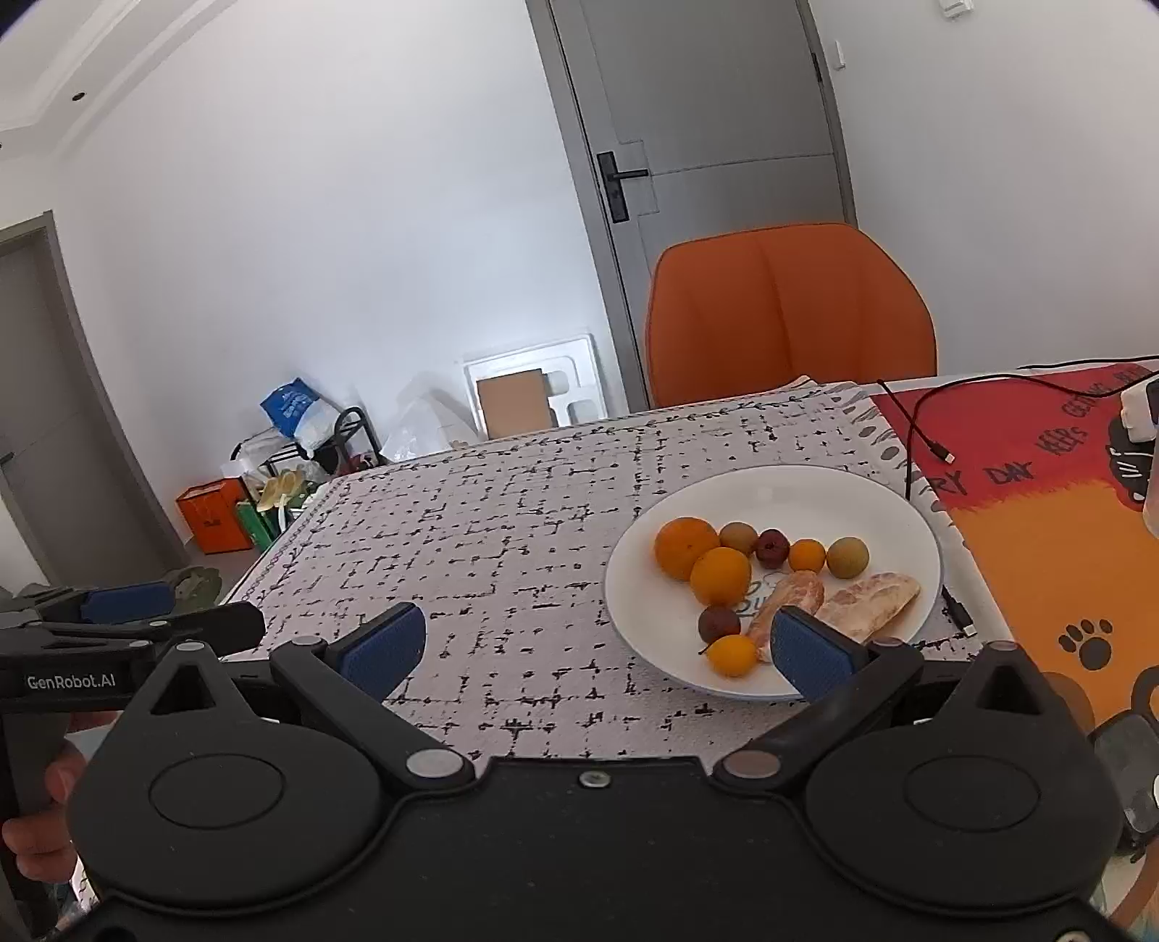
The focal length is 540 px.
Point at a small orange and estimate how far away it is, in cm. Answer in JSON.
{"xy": [686, 538], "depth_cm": 34.2}
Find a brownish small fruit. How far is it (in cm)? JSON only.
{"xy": [770, 544], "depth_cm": 33.9}
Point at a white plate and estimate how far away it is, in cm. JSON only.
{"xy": [826, 505], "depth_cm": 35.8}
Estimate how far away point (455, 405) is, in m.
1.951
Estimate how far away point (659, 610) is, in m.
0.326
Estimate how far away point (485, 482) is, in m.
0.562
